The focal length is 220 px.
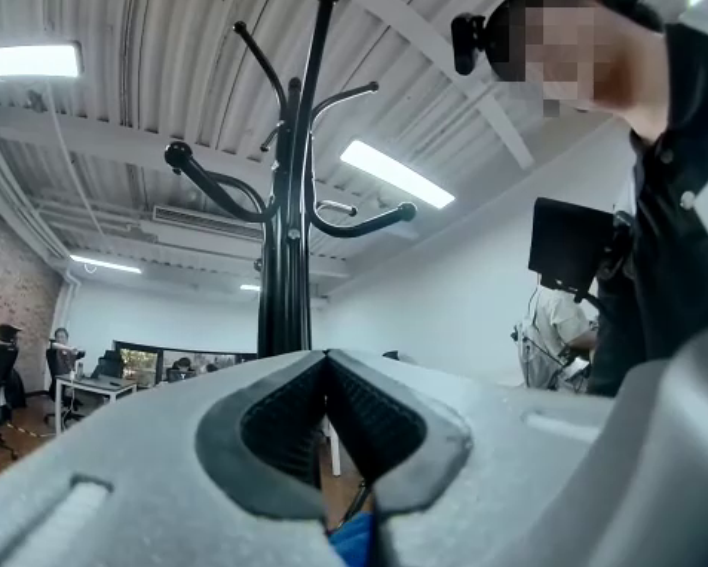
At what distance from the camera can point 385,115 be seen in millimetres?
1661

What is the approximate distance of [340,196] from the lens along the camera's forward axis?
8.430 feet

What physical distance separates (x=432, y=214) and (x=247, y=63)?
2.921 m

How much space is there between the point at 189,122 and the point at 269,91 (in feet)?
2.647

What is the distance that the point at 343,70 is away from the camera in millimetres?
1218

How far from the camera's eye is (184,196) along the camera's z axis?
218.2 centimetres

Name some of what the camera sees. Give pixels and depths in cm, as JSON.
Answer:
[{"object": "coat rack", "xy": [293, 211], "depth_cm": 21.8}]

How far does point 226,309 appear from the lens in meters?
4.455

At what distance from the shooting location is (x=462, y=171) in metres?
2.467

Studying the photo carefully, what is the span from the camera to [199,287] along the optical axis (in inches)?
160.82

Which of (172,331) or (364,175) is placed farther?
(172,331)

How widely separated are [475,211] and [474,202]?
0.119m

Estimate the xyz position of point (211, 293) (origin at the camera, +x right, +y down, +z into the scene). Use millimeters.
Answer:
(-2980, 297, 4202)

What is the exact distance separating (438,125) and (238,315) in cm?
496.4

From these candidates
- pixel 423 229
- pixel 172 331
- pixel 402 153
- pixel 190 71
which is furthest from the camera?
pixel 172 331

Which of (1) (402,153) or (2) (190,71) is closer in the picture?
(2) (190,71)

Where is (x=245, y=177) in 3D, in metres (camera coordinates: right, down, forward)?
(-1.061, -1.023, 1.862)

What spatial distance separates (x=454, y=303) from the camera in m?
2.913
